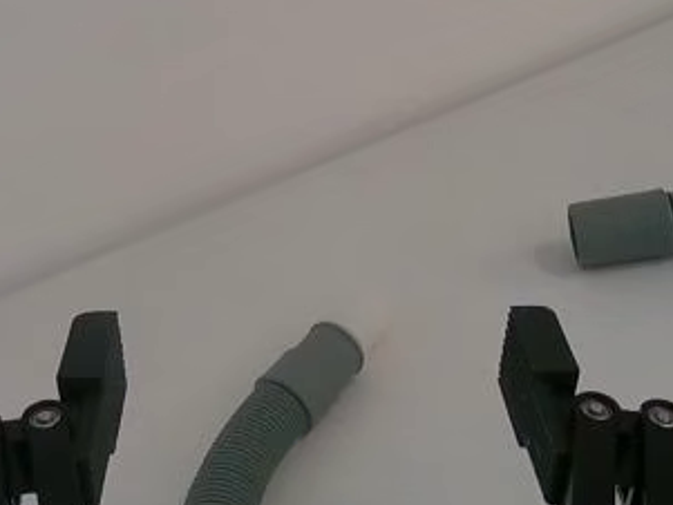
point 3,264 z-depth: 41.4 centimeters
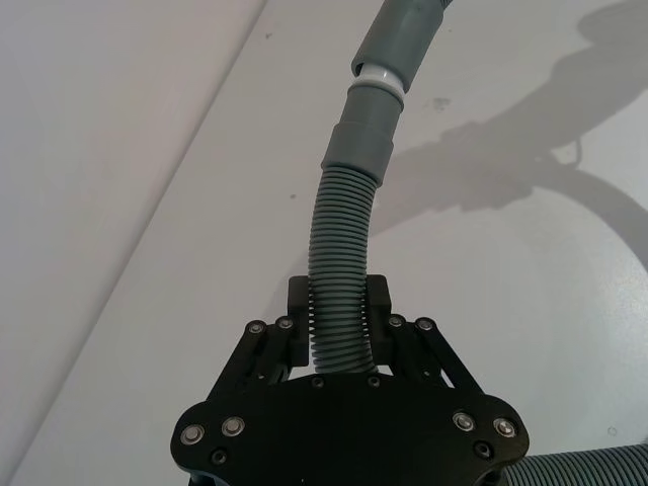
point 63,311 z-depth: 35.4 centimeters
